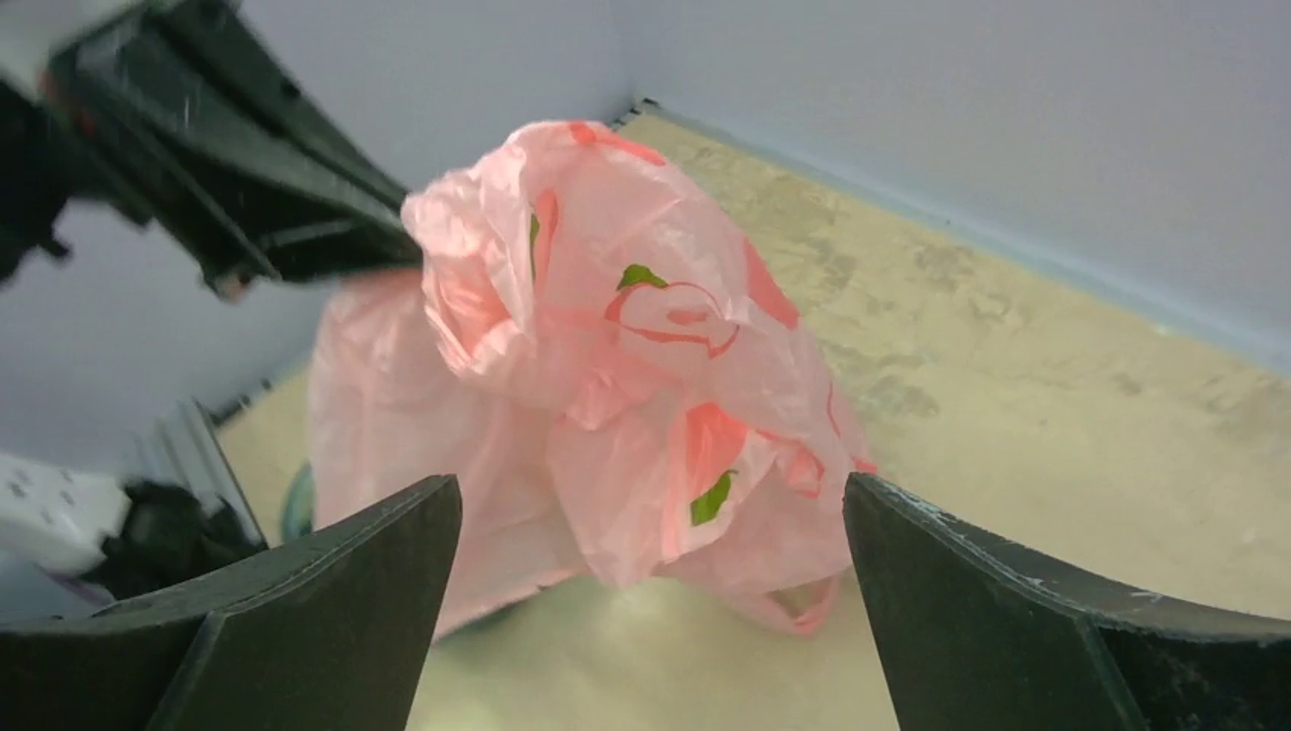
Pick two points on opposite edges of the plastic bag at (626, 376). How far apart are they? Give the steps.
Actual span ≈ 23.1 cm
Edge pixels: (311, 379), (830, 375)
Span in pixels = sqrt((830 - 311)^2 + (379 - 375)^2) = 519 px
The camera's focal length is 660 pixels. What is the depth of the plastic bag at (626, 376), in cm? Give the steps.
Depth = focal length * actual span / span in pixels = 660 * 23.1 / 519 = 29.4 cm
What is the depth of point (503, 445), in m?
0.30
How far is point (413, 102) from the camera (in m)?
0.80
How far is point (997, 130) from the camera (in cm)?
59.4
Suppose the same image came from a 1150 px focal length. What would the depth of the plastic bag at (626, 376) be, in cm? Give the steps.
Depth = focal length * actual span / span in pixels = 1150 * 23.1 / 519 = 51.2 cm
